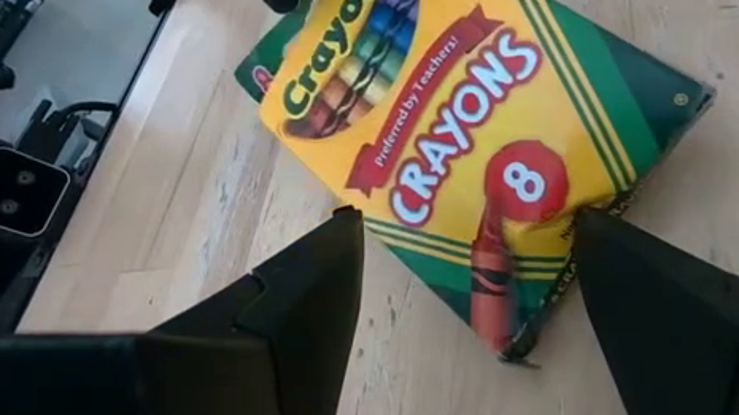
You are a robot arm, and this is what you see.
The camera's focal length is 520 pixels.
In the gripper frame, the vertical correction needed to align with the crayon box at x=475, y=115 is 20 millimetres up.
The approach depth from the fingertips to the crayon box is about 17 millimetres.
